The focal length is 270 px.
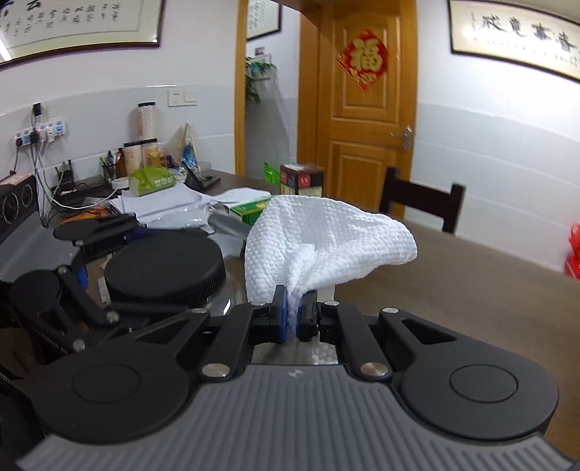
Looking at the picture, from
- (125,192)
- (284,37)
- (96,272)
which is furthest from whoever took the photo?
(284,37)

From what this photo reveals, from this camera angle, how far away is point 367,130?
187.1 cm

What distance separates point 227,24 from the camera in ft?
3.958

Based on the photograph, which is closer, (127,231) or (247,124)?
(127,231)

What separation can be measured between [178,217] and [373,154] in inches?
66.07

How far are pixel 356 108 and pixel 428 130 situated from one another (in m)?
0.565

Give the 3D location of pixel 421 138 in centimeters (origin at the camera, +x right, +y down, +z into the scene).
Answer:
(90.0, -63.6, 172.6)

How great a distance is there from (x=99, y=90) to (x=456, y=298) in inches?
57.89

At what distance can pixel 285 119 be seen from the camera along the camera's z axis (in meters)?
2.517

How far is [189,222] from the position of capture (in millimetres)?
549

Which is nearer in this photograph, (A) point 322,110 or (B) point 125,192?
(B) point 125,192

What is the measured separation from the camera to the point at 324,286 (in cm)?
13.4

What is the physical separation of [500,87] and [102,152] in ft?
7.671

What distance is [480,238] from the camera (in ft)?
5.314

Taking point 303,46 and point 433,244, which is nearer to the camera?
point 433,244

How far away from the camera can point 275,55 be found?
92.79 inches

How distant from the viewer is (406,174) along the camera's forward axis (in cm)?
178.8

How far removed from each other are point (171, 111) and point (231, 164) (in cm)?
51.3

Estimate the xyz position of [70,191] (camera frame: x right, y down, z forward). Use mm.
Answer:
(-977, -152, 856)

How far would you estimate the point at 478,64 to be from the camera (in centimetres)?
125.5

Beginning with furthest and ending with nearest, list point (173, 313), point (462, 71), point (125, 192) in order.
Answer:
point (462, 71), point (125, 192), point (173, 313)

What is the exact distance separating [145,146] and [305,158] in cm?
151.7

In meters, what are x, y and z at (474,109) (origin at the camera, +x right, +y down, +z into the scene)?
(1.201, -0.788, 1.396)
